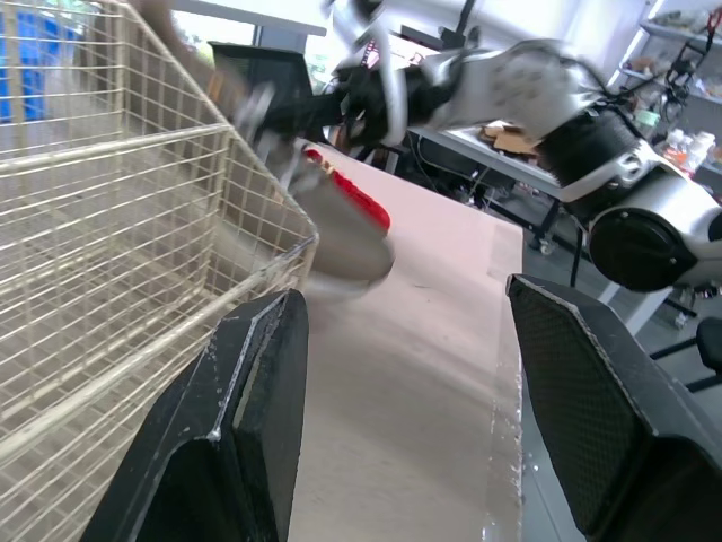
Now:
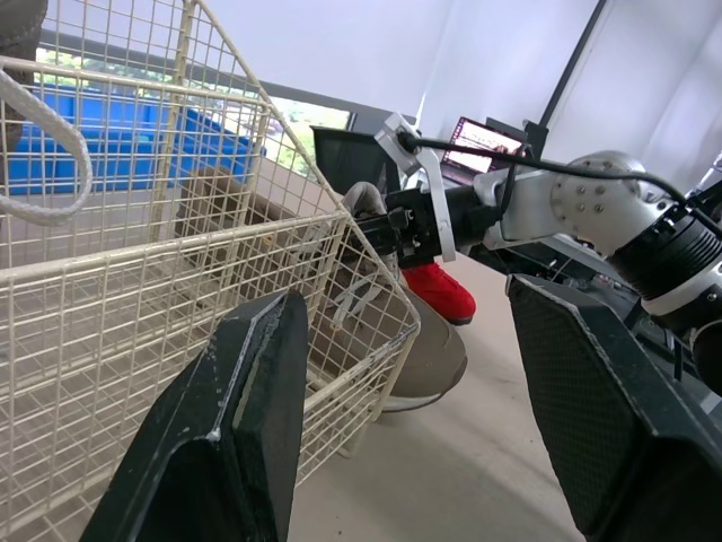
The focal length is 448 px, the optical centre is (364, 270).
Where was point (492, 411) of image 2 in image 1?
[410, 313]
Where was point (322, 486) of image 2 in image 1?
hidden
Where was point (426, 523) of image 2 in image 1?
[352, 414]
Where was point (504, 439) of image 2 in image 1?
[422, 336]
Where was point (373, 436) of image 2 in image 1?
hidden
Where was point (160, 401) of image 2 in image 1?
on the gripper
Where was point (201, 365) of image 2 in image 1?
on the gripper
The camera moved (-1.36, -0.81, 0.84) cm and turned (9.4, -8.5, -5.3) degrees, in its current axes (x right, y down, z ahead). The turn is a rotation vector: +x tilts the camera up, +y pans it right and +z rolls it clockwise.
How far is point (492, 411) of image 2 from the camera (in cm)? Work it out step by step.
Match in image 1: (410, 313)
Lens distortion: small
With the camera's turn undone = (410, 313) rotated by (-9.4, 8.5, 5.3) degrees = (473, 399)
Disparity in x = 473 − 492 = -19 px
Pixels from centre = 473 − 364 = 109 px
Depth = (focal length × move right − pixels from centre × move ahead) ÷ disparity = (448 × (-1.36) − 109 × 0.84) ÷ (-19) = (-609.28 − 91.56) ÷ (-19) = -700.84 ÷ (-19) = 36.9 cm
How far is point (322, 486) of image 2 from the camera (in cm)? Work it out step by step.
Match in image 1: hidden, so can't triangulate
Estimated depth ≈ 25.7 cm
